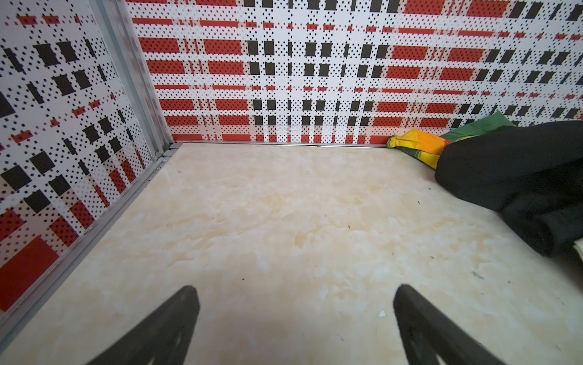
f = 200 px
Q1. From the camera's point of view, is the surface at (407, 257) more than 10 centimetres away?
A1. yes

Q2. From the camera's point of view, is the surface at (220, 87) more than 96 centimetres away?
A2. no

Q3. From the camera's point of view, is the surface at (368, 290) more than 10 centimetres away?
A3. yes

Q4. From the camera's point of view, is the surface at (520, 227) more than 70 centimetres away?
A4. no

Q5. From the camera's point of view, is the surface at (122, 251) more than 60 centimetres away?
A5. no

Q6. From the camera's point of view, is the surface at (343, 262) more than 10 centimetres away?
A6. yes

